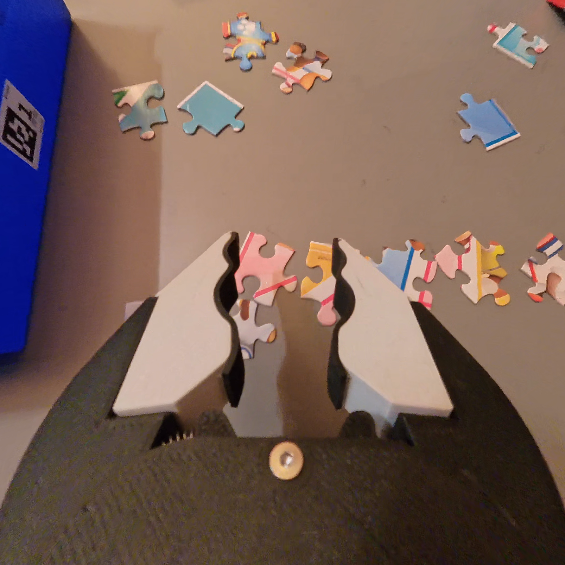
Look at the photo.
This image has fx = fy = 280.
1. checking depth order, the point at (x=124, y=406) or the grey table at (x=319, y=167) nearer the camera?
point at (x=124, y=406)
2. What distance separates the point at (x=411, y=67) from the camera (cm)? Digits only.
21.8
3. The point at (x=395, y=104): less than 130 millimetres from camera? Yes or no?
No.
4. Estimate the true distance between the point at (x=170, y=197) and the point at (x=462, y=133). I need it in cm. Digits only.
22.0
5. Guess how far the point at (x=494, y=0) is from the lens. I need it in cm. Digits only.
23.2
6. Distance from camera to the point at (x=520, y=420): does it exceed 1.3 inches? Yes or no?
Yes.
